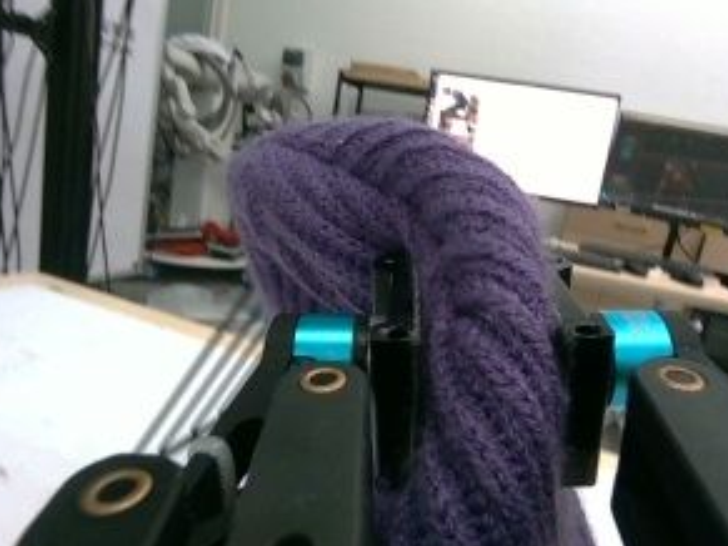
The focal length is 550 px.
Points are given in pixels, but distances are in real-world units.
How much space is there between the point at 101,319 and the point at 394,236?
22.67 inches

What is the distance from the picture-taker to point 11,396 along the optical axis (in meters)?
0.429

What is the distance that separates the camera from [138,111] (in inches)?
93.71

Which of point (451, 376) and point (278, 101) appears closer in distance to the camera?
point (451, 376)

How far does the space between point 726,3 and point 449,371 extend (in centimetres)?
338.1

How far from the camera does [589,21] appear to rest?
2854 millimetres

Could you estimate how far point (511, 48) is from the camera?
9.990 ft

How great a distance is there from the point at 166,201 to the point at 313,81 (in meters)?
1.236

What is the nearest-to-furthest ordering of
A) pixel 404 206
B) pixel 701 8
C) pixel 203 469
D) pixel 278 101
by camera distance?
pixel 203 469 < pixel 404 206 < pixel 701 8 < pixel 278 101

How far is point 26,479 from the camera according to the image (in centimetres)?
34.2

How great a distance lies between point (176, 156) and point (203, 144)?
0.184 metres

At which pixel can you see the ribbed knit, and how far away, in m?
[469,311], 0.083 m

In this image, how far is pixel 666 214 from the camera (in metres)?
1.727

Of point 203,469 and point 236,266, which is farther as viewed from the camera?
point 236,266

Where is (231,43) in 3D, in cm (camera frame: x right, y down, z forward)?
(-87.4, -152.6, 369.7)

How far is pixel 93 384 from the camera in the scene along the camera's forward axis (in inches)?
18.32

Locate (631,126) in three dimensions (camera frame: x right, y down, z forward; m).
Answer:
(0.898, -0.491, 1.747)

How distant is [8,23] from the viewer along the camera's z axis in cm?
119.1
